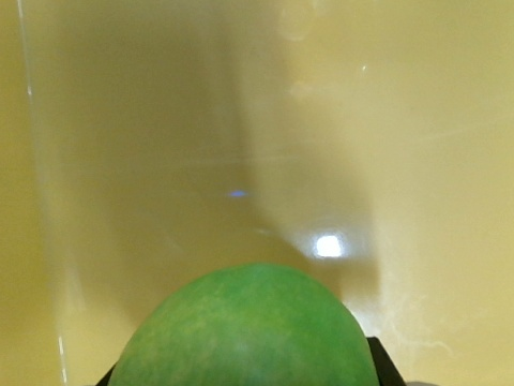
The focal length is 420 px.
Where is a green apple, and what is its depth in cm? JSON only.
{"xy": [251, 362], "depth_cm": 10.0}
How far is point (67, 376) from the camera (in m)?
0.165
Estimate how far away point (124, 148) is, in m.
0.165
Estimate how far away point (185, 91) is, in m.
0.166
